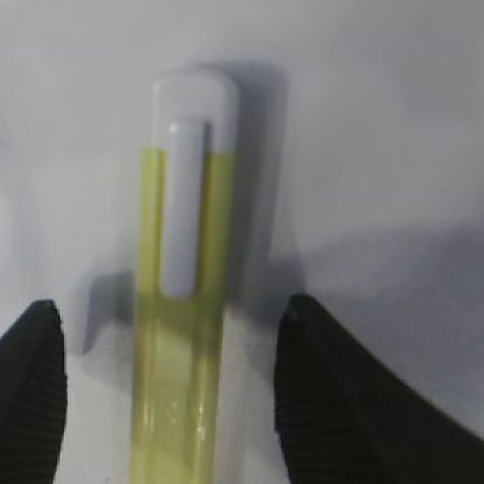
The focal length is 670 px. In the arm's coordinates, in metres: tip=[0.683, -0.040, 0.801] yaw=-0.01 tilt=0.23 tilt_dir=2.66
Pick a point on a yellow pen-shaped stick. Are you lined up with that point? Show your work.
Yellow pen-shaped stick: at (184, 328)
Going straight down, the gripper lands at: (167, 317)
Error right in the image ≈ 0.004 m
Error up in the image ≈ 0.001 m
Image right, in the arm's axes = (cos(yaw), sin(yaw)) = (cos(-0.01), sin(-0.01)) = (1.000, -0.010)
Image up, in the arm's axes = (-sin(yaw), cos(yaw)) = (0.010, 1.000)
Move = error right × image right + error up × image up = 0.004 × (1.000, -0.010) + 0.001 × (0.010, 1.000) = (0.004, 0.001) m
Target = tip + move = (0.683, -0.040) + (0.004, 0.001) = (0.687, -0.039) m
Distance to move = √(0.004² + 0.001²) = 0.004 m
Lined up (within 0.02 m)? 0.004 < 0.02, so yes
